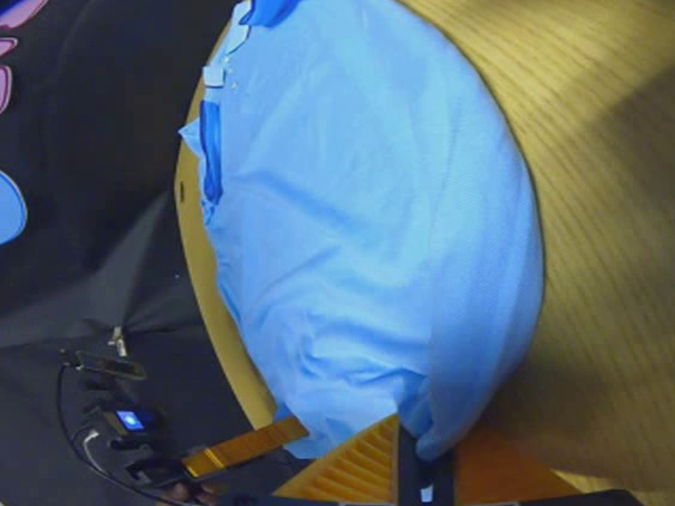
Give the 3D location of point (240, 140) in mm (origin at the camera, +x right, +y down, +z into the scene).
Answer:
(-91, -113, 325)

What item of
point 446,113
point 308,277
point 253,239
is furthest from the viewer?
point 253,239

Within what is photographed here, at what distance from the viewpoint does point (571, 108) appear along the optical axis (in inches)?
3.71

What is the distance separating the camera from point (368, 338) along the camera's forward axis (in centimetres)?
17.8

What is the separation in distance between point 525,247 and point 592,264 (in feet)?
0.072

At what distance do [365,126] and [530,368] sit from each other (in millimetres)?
141

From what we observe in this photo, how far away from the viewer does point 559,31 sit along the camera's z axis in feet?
0.299

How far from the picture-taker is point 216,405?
3.781 feet

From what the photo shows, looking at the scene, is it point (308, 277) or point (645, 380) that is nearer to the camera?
point (645, 380)

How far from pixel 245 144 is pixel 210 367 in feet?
3.479

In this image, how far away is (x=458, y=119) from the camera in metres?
0.122

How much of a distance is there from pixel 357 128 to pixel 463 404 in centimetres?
14.7

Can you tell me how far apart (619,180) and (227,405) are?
131.6 centimetres

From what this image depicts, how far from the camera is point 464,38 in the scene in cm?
12.5

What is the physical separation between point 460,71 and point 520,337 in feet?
0.357

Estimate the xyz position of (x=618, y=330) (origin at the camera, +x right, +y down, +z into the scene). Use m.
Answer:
(0.082, 0.026, 0.088)

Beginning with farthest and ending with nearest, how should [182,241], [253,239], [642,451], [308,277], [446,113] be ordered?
[182,241], [253,239], [308,277], [446,113], [642,451]

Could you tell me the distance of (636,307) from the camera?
83 mm

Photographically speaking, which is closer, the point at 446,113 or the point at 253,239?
the point at 446,113

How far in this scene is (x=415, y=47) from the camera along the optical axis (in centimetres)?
13.8

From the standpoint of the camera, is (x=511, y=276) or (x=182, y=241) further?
(x=182, y=241)

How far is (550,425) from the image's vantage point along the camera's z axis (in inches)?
4.32

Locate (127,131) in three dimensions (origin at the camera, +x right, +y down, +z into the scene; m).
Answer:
(-0.447, -0.279, 0.670)
